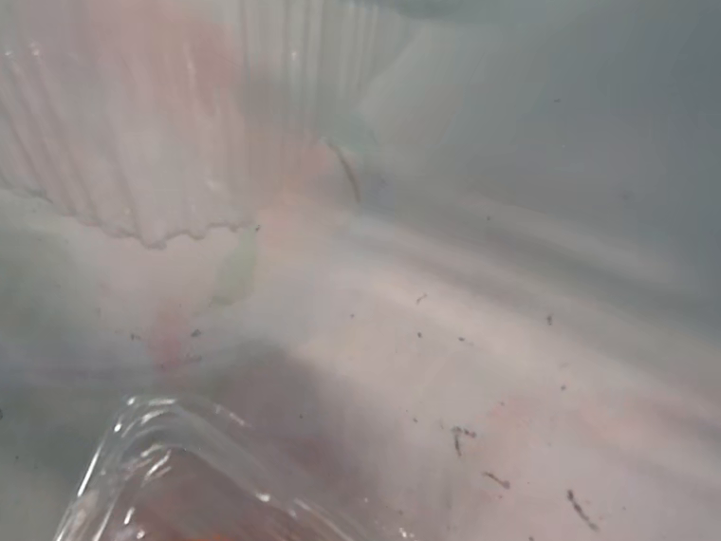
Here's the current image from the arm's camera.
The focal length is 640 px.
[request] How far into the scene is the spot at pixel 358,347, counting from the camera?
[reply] About 0.180 metres.
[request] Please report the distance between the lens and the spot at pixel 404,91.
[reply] About 0.178 metres.
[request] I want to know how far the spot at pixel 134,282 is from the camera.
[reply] About 0.199 metres.
